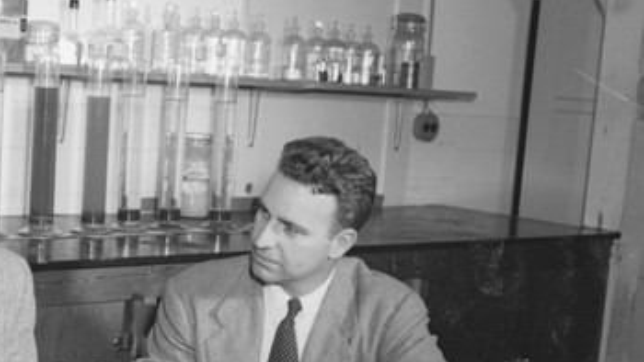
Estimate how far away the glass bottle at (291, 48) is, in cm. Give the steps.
Edges: (294, 16), (292, 80)
Actual size ~ 22.3 cm
Size in pixels = sqrt((294 - 292)**2 + (80 - 16)**2) = 64 px
Focal length ~ 1190 px
Distance = focal length * actual size / size in pixels = 1190 * 22.3 / 64 = 414.6 cm
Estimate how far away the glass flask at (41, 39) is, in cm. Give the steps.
Edges: (35, 20), (35, 62)
Actual size ~ 12.6 cm
Size in pixels = 62 - 20 = 42 px
Distance = focal length * actual size / size in pixels = 1190 * 12.6 / 42 = 357.0 cm
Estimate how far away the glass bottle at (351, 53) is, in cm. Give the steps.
Edges: (353, 23), (350, 83)
Actual size ~ 21.8 cm
Size in pixels = sqrt((353 - 350)**2 + (83 - 23)**2) = 60 px
Distance = focal length * actual size / size in pixels = 1190 * 21.8 / 60 = 432.4 cm
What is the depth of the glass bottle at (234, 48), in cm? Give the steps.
Edges: (234, 12), (234, 75)
Actual size ~ 20.5 cm
Size in pixels = 75 - 12 = 63 px
Distance = focal length * actual size / size in pixels = 1190 * 20.5 / 63 = 387.2 cm
